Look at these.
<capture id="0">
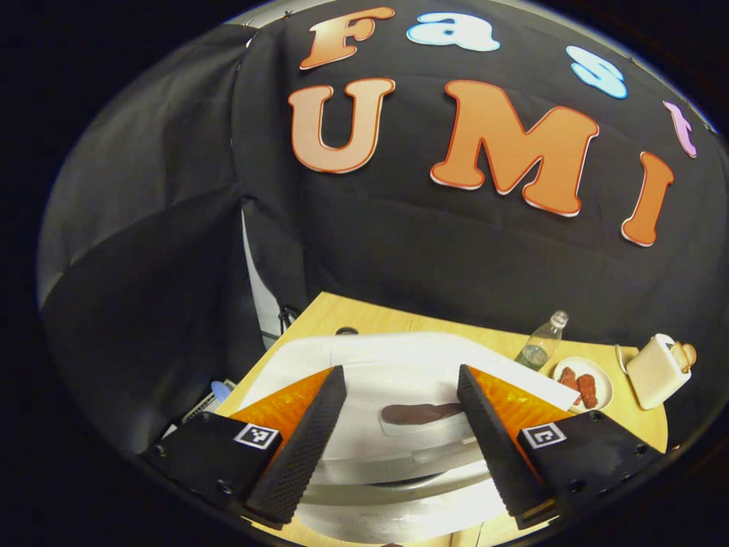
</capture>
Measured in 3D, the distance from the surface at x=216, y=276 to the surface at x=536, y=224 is eight hundred ninety-eight millimetres.
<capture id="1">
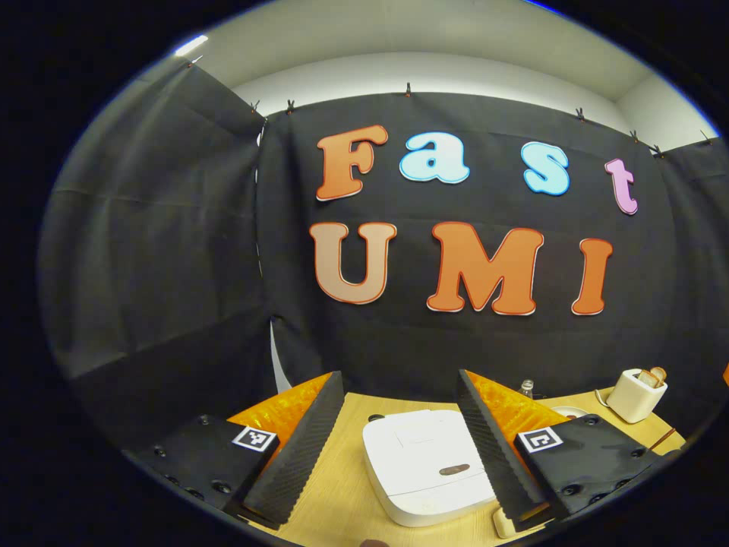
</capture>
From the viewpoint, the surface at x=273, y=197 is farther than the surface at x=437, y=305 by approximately one hundred fifty-five millimetres.
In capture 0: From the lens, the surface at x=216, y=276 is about six hundred eighty-one millimetres away.
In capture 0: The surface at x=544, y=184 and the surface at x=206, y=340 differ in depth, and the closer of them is the surface at x=544, y=184.
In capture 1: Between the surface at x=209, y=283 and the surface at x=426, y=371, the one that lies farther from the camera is the surface at x=426, y=371.
